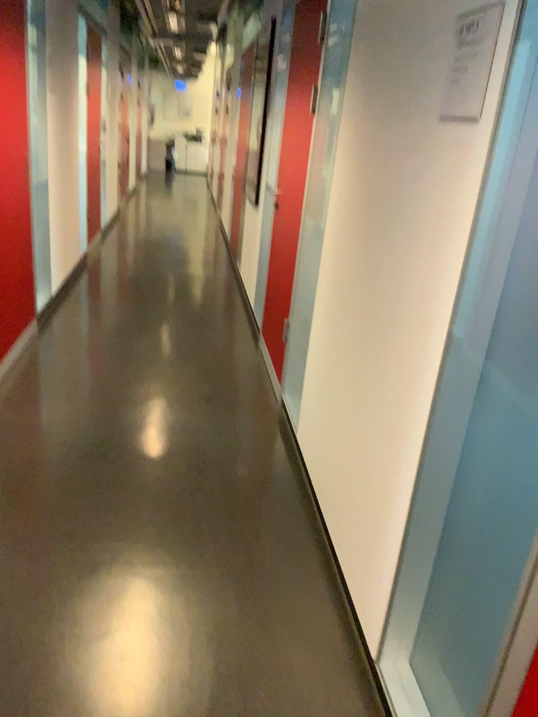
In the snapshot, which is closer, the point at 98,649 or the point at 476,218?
the point at 476,218

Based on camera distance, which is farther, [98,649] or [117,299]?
[117,299]

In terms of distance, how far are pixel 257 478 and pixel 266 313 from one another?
142 centimetres

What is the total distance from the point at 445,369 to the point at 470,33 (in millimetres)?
718

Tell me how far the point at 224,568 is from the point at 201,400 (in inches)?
52.1

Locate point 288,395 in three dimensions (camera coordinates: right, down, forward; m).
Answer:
(0.10, 0.22, 2.96)

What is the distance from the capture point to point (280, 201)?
11.7ft

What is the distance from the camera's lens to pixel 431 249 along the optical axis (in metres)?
1.40

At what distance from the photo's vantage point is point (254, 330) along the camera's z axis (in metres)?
4.22

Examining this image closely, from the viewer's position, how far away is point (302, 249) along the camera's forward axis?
2.95m

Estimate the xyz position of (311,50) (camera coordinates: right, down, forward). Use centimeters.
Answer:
(21, -146, 289)

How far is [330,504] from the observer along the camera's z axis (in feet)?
6.81

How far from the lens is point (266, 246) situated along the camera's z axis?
3.94m

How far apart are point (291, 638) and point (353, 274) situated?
1172 mm

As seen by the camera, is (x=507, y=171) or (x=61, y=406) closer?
(x=507, y=171)

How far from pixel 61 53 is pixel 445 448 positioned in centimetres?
410

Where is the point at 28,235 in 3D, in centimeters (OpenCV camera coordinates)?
(-139, -67, 344)

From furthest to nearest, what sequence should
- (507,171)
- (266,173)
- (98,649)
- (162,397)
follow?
1. (266,173)
2. (162,397)
3. (98,649)
4. (507,171)

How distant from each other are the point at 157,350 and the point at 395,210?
2507 mm

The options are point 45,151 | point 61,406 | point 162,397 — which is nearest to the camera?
point 61,406

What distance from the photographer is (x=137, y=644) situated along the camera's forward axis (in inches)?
67.9

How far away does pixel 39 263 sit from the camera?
3.82 metres

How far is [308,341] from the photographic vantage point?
267 cm
